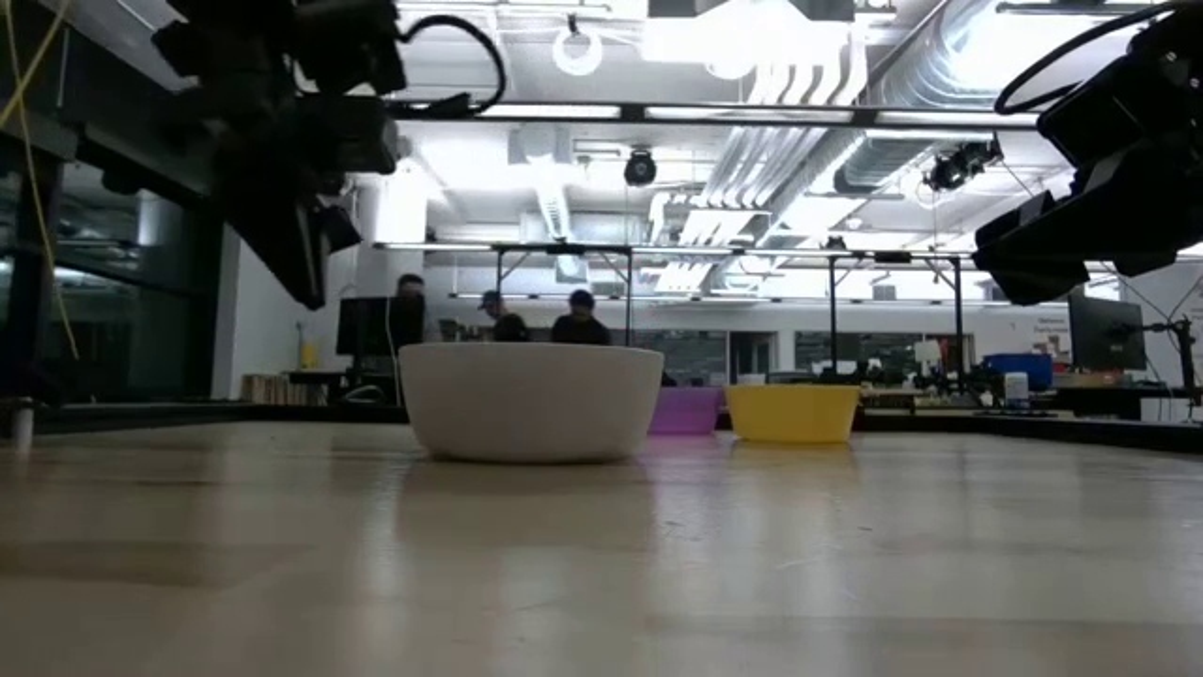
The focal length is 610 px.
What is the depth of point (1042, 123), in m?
0.378
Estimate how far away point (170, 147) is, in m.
0.325
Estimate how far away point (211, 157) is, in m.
0.382
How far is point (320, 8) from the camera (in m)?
0.416
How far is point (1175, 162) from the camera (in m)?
0.311
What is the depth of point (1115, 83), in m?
0.335
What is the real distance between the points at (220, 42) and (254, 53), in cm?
2.1
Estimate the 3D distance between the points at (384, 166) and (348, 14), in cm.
10.2
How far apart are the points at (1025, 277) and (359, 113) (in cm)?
41.7
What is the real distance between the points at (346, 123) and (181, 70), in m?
0.147
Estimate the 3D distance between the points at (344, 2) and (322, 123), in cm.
9.5
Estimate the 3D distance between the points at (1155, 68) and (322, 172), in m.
0.493
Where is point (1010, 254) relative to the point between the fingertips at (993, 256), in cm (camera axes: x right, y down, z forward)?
0.1, 0.1, -1.3
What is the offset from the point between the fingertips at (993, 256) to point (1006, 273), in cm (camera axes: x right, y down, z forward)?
1.6, 0.8, 1.3
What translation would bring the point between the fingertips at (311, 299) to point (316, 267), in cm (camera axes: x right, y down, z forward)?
-0.3, -2.2, 1.4
